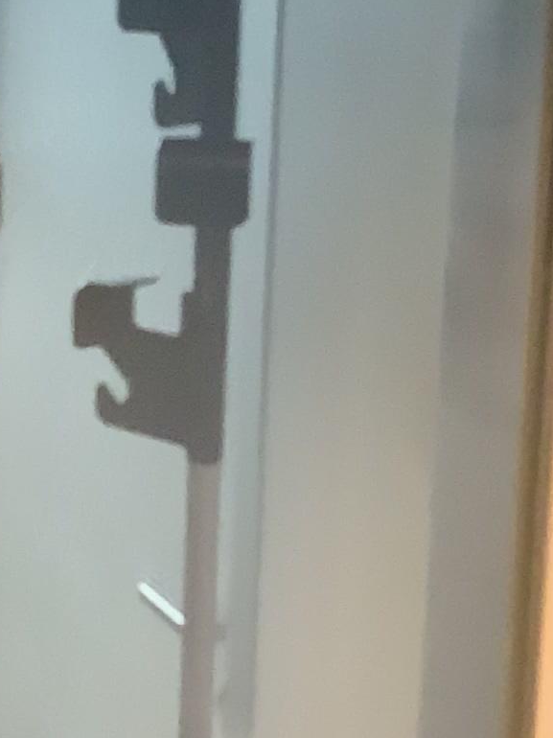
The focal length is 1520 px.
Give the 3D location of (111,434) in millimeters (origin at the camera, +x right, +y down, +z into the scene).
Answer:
(-196, 77, 1814)

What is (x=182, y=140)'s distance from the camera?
4.61ft

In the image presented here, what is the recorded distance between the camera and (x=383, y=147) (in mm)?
1121

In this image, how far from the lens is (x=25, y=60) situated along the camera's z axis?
5.56 ft

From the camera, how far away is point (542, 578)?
0.97 m

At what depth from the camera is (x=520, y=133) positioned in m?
0.92

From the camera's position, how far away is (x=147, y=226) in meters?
1.59

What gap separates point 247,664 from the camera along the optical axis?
4.76ft

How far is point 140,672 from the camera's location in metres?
1.81

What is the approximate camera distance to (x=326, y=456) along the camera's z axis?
122cm
